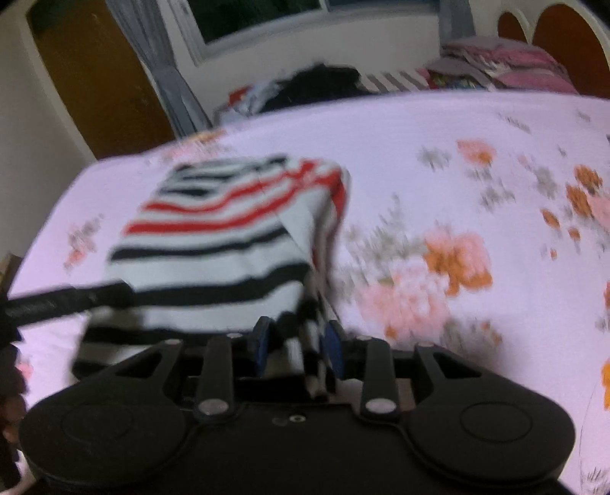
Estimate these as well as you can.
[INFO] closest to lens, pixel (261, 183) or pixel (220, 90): pixel (261, 183)
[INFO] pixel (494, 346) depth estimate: 0.152 meters
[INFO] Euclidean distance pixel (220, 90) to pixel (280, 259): 1.849 meters
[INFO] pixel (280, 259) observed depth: 0.195 meters
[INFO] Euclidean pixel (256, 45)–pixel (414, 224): 1.756 meters
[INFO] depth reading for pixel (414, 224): 0.234 meters
